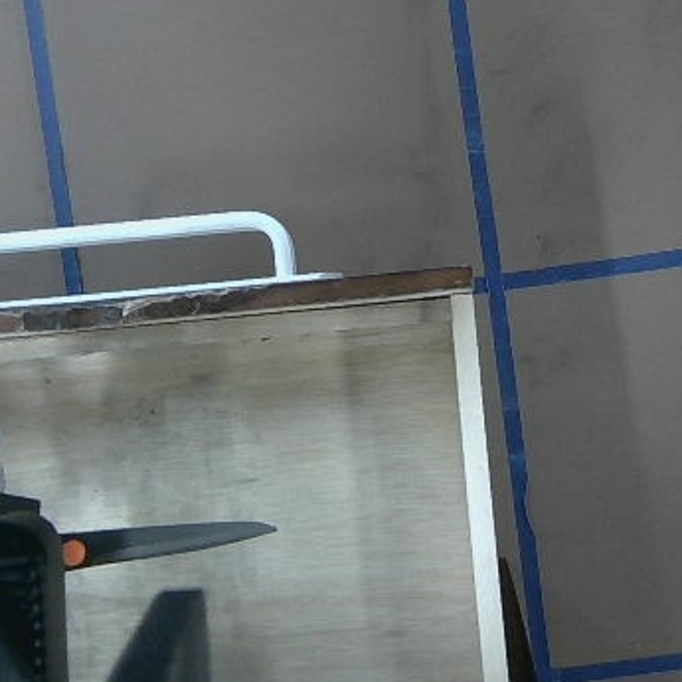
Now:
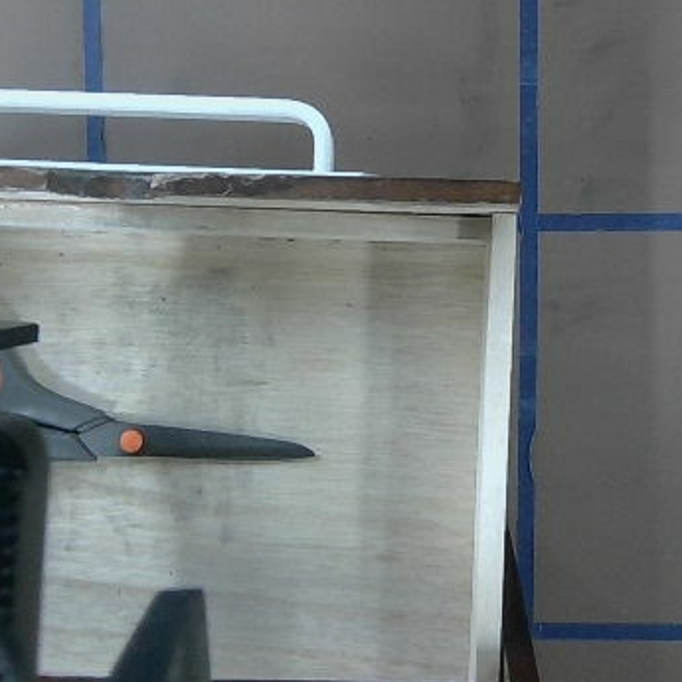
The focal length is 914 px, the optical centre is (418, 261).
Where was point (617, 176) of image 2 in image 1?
[572, 229]
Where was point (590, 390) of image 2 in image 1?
[574, 436]
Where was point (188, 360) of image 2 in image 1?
[181, 467]
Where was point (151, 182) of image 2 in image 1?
[123, 310]
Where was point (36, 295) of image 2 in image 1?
[28, 423]
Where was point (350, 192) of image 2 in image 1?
[312, 297]
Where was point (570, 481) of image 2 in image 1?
[568, 527]
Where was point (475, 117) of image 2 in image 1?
[429, 190]
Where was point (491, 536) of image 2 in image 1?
[489, 601]
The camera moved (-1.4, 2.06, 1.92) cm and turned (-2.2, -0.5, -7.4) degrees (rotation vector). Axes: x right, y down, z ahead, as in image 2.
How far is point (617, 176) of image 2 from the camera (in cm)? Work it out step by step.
In image 1: (572, 229)
Lens distortion: small
Without the rotation = (572, 229) rotated by (2.2, 0.5, 7.4) degrees = (586, 215)
Disparity in y = 215 − 176 = 39 px
Pixels from centre = 215 − 261 = -46 px
Depth = (focal length × move down − pixels from centre × move ahead) / disparity = (914 × 2.06 − (-46) × 1.92) / 39 = (1882.84 − (-88.32)) / 39 = 1971.16 / 39 = 50.5 cm
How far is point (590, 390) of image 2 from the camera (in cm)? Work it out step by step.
In image 1: (574, 436)
Lens distortion: small
Without the rotation = (574, 436) rotated by (2.2, 0.5, 7.4) degrees = (560, 419)
Disparity in x = 560 − 590 = -30 px
Pixels from centre = 560 − 418 = 142 px
Depth = (focal length × move right − pixels from centre × move ahead) / disparity = (914 × (-1.4) − 142 × 1.92) / (-30) = (-1279.6 − 272.64) / (-30) = -1552.24 / (-30) = 51.7 cm
